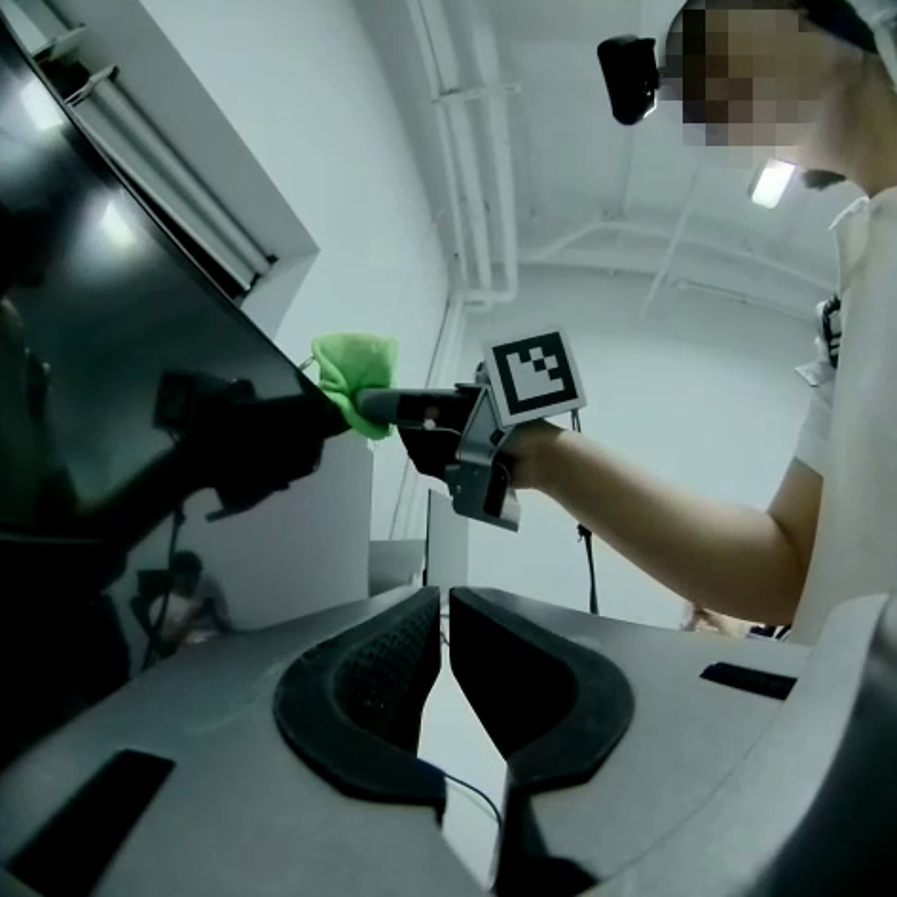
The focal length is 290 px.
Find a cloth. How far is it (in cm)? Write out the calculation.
Location: (351, 366)
Endpoints: (354, 332), (354, 431)
Size in pixels = 431 - 332 = 99 px
True size ~ 9.4 cm
Distance = focal length * true size / size in pixels = 290 * 9.4 / 99 = 27.5 cm
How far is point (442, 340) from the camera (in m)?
1.850
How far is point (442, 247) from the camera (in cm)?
169.5
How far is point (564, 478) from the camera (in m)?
0.216
